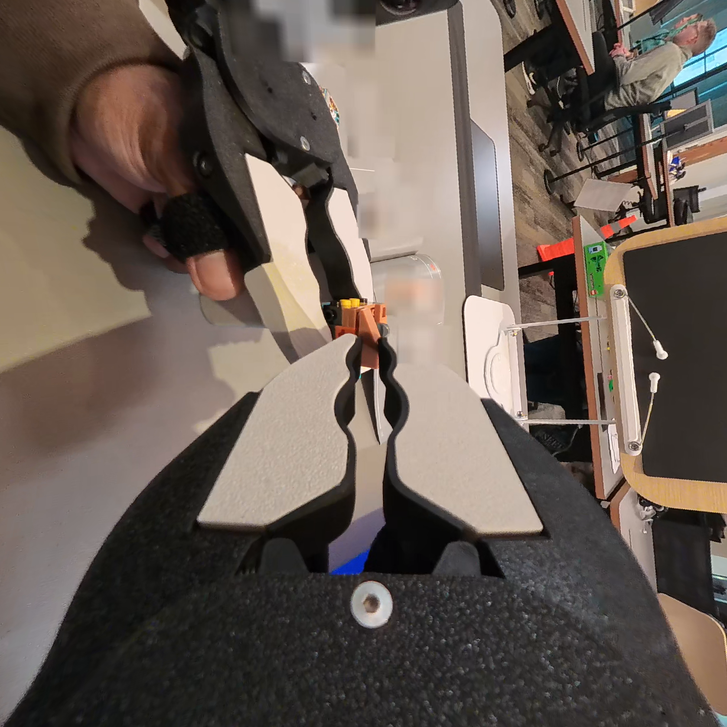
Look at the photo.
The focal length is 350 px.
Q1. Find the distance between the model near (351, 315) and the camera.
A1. 14.7 cm.

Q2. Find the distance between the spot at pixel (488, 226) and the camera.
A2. 54.3 cm.

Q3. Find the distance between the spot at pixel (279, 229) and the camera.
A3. 13.6 cm.

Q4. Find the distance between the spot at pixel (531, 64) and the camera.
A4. 314.9 cm.

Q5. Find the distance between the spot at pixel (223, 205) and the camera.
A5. 12.4 cm.

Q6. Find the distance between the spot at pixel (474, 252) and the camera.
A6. 50.3 cm.

